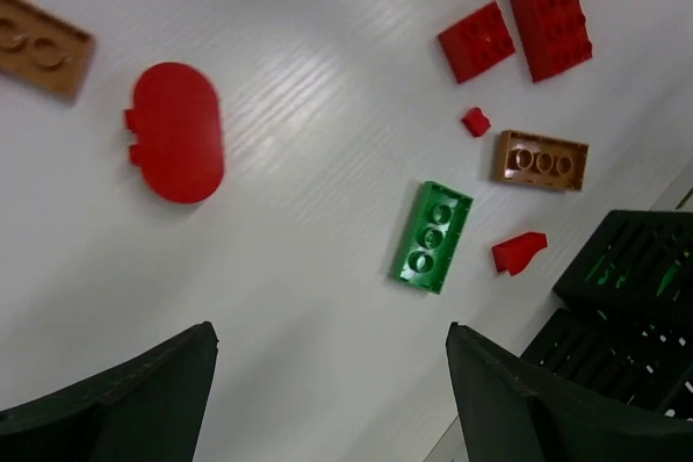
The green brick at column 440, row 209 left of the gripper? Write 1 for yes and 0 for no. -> 0
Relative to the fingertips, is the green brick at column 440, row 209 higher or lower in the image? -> higher
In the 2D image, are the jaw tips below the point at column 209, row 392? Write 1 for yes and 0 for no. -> 0
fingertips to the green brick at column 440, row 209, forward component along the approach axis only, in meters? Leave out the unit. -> 0.13
